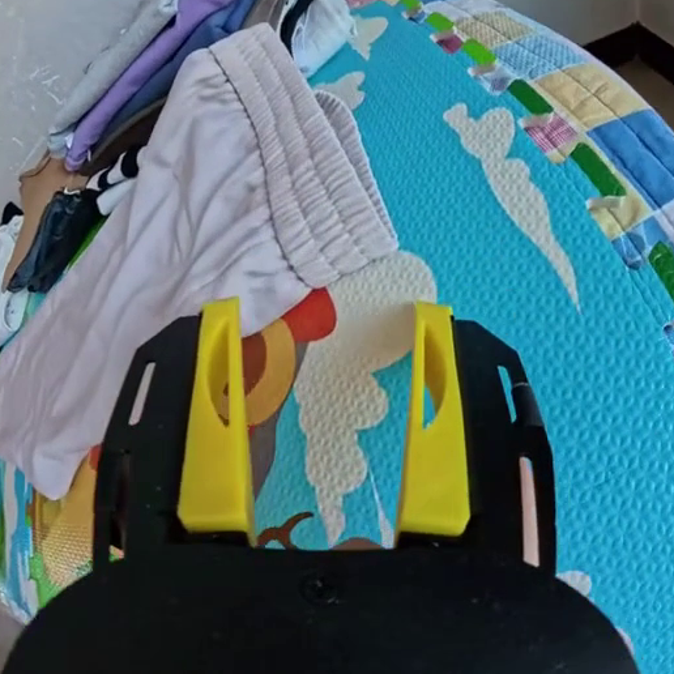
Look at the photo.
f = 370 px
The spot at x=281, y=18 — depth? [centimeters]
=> That's 27.9 cm.
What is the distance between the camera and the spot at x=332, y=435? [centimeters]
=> The spot at x=332, y=435 sits about 19.9 cm away.
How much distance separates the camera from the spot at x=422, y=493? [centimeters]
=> Roughly 6.7 cm from the viewpoint.
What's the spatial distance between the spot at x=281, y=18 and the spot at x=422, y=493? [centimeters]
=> roughly 41.3 cm
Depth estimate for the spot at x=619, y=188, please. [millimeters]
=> I'd estimate 151 mm.
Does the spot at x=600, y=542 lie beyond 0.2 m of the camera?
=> No
